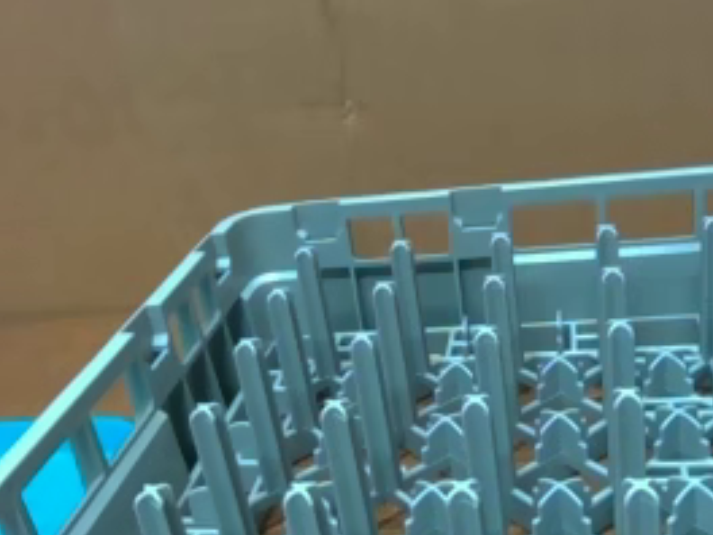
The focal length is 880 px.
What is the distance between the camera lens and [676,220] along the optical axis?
1.806 ft

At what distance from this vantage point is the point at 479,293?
51.1cm

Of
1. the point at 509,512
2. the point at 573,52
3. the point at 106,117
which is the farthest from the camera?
the point at 106,117

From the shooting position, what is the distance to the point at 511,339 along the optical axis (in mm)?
468

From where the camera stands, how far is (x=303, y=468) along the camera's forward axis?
0.449m

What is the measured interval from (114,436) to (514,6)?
1.133 feet

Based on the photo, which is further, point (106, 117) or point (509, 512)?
point (106, 117)

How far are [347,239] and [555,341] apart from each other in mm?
134

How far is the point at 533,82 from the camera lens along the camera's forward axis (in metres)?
0.562

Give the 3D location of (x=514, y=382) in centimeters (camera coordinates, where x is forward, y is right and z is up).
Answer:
(45.7, 8.3, -6.1)

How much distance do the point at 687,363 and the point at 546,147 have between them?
0.613 ft

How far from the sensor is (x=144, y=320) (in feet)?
1.333

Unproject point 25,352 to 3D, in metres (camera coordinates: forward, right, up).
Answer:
(0.654, -0.246, -0.064)

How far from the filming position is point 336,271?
52.2 centimetres

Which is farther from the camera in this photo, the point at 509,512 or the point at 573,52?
the point at 573,52

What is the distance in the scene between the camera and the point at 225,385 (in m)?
0.471

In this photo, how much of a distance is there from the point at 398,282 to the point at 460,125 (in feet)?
0.481

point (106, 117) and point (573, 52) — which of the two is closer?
point (573, 52)

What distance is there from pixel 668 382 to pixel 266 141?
31.6cm

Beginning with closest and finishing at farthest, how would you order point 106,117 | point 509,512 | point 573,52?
point 509,512 < point 573,52 < point 106,117

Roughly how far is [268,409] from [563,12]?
30.9 centimetres

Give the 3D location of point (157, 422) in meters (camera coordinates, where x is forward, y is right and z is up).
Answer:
(0.398, -0.090, -0.071)

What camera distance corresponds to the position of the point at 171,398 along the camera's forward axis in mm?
415
